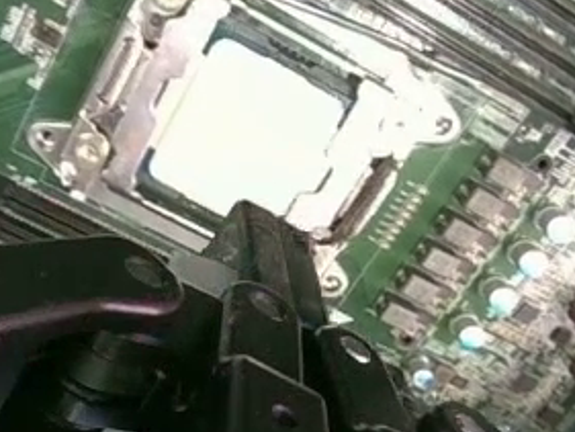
Does the surface at <422, 351> sit beyond the 40 centimetres mark from the camera? Yes or no? no
From the camera's point of view, which is nearer: the surface at <27, 293> or the surface at <7, 5>? the surface at <27, 293>
Who's closer to the camera, the surface at <9, 258> or the surface at <555, 101>? the surface at <9, 258>
